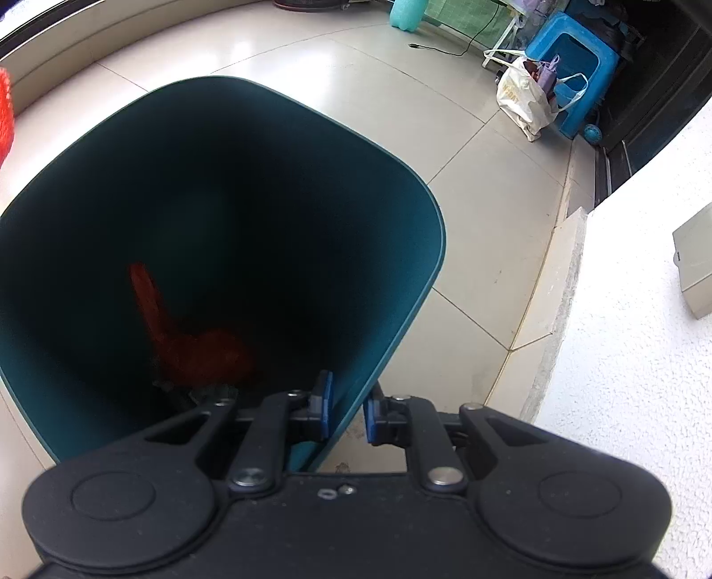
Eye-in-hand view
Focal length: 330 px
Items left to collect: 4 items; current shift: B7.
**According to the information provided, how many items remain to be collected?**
There are 4 items left to collect.

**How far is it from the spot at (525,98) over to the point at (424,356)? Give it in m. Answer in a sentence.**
The direct distance between the spot at (525,98) and the point at (424,356) works out to 0.830 metres.

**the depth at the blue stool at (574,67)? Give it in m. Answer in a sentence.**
The distance between the lens and the blue stool at (574,67) is 0.697 metres.

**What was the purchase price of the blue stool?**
The price of the blue stool cannot be determined from the photo.

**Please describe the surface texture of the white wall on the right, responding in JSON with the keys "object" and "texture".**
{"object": "white wall", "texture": "rough and bumpy"}

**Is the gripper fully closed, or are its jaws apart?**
The gripper is partly open, with its jaws apart on either side of the bin's rim.

